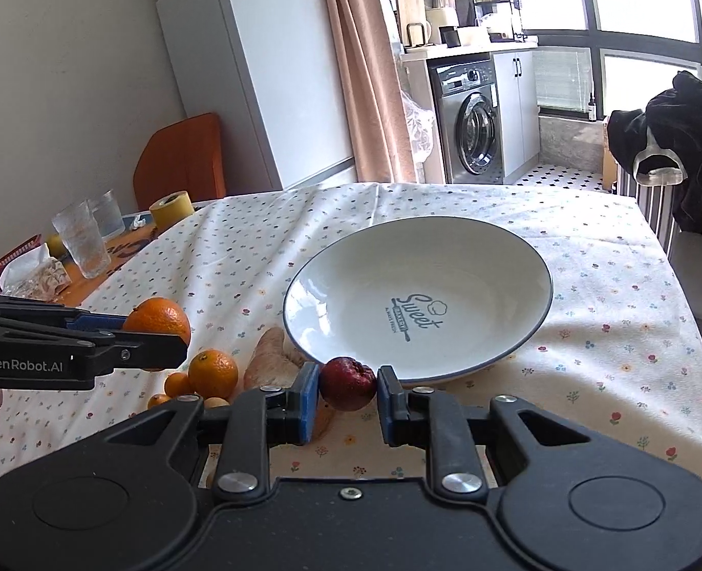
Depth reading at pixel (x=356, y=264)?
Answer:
About 35.8 cm from the camera.
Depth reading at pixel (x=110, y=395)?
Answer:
About 29.7 cm from the camera.
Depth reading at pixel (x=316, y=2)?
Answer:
About 100.9 cm from the camera.
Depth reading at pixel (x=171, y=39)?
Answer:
About 110.7 cm from the camera.
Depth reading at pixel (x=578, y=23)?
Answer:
About 177.4 cm from the camera.
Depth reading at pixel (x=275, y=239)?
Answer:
About 49.3 cm from the camera.
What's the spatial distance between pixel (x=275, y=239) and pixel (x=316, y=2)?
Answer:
~101.5 cm
